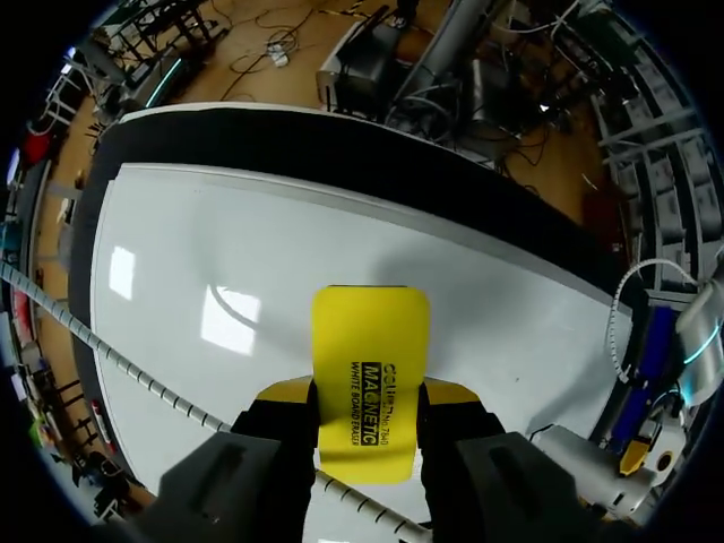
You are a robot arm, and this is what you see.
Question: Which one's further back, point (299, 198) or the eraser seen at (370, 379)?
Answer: Point (299, 198).

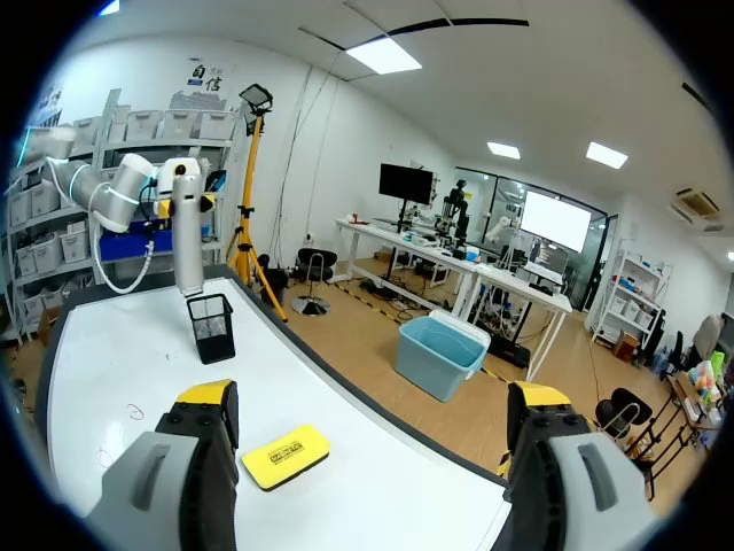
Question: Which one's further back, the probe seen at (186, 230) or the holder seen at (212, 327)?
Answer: The holder.

